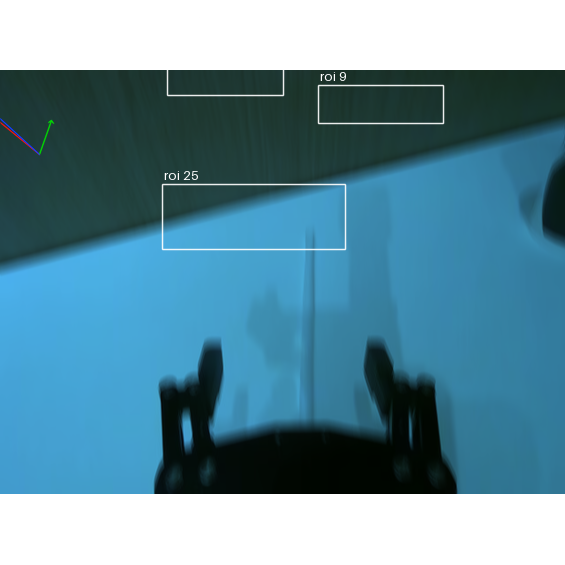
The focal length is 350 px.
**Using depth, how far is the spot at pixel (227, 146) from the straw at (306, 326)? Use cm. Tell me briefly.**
Best guess: 18.5 cm.

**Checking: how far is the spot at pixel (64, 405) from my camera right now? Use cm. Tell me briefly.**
It's about 24.3 cm away.

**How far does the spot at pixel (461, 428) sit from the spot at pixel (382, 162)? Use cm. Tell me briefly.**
Just about 30.3 cm.

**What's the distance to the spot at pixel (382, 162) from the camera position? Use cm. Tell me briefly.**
Around 41.0 cm.

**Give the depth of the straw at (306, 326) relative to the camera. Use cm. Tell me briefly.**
The camera is 27.4 cm from the straw at (306, 326).

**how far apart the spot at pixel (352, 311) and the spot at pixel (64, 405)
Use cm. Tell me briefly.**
Just about 22.4 cm.

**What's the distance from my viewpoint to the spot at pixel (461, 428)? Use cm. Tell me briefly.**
The depth is 22.0 cm.

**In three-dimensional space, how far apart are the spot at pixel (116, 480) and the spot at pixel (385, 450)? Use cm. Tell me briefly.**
Just about 17.8 cm.

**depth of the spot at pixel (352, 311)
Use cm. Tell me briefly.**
I'd say 28.2 cm.

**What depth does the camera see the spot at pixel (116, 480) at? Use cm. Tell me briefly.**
It's about 21.1 cm away.

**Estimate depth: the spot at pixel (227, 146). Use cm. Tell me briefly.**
Roughly 32.6 cm from the viewpoint.

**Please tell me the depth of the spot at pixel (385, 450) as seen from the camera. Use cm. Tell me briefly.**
About 11.7 cm from the camera.

